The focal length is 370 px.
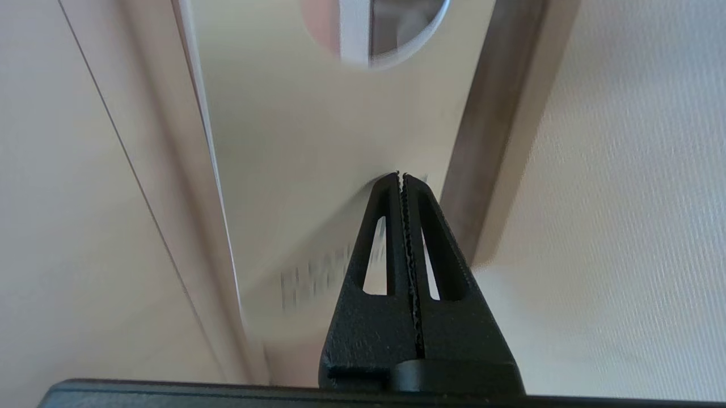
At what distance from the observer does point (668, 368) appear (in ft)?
0.49

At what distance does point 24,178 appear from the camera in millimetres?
352

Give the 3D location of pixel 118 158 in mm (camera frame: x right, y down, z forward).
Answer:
(-278, -53, 409)

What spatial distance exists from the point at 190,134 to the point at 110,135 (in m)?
0.13

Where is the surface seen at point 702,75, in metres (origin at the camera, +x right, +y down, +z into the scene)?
(0.094, -0.037, 0.101)

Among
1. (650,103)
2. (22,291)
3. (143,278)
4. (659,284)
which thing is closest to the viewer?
(650,103)

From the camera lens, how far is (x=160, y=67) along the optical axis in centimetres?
44.7

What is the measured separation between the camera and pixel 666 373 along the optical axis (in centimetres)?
15.1

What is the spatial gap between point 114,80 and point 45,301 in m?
0.27

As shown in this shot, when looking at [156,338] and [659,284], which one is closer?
[659,284]

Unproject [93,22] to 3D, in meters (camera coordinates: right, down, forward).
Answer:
(-0.262, -0.177, 0.349)

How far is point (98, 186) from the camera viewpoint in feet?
1.33

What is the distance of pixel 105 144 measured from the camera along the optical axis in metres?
0.39

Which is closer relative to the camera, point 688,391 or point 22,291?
point 688,391

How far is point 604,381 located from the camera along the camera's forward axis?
6.93 inches

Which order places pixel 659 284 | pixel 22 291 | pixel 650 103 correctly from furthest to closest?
pixel 22 291 > pixel 659 284 > pixel 650 103

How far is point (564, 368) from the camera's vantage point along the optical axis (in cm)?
18.9

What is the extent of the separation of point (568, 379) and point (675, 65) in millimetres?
159

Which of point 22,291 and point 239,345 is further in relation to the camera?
point 239,345

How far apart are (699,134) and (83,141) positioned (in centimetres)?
47.7

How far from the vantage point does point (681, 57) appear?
0.10 m

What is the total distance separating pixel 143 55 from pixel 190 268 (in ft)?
1.01

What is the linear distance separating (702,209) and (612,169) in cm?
2.8
